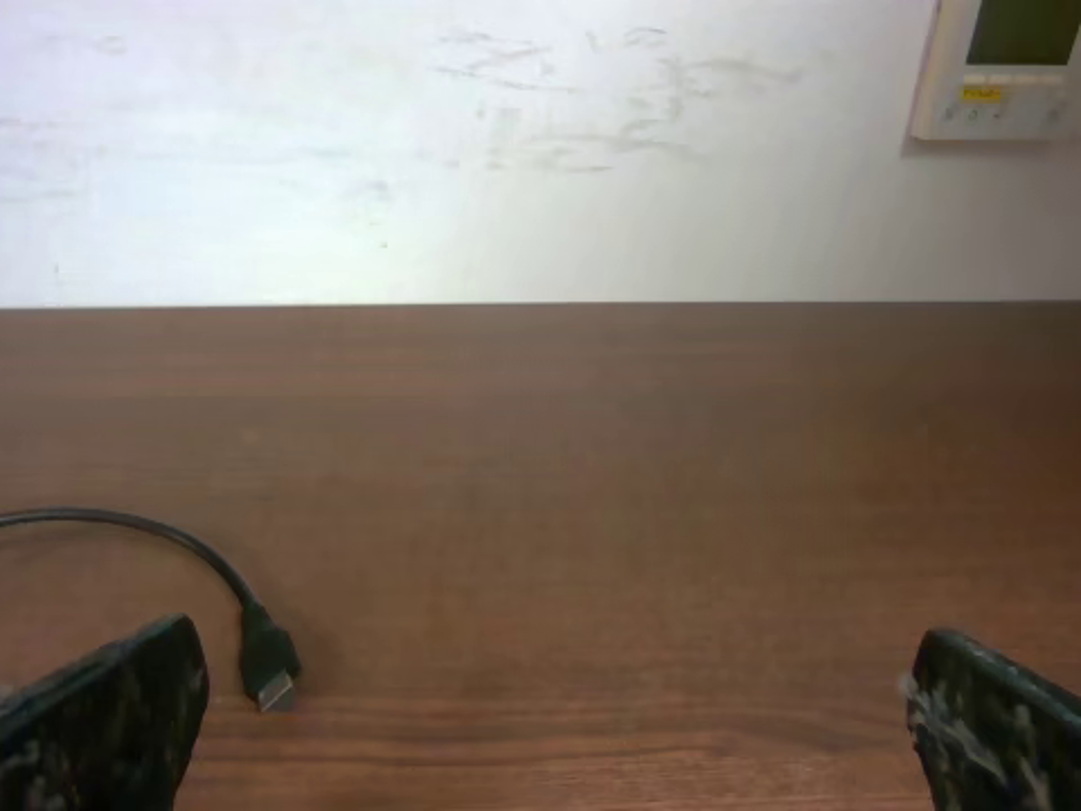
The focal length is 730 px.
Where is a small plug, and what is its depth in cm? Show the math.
Location: (269, 663)
Edges: (270, 620), (270, 710)
Size in the image = 710 - 620 = 90 px
True size: about 3.7 cm
Depth = focal length * true size / size in the image = 730 * 3.7 / 90 = 30.0 cm
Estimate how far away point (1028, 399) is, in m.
0.507
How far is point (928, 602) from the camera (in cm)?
33.8
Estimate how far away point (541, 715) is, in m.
0.283
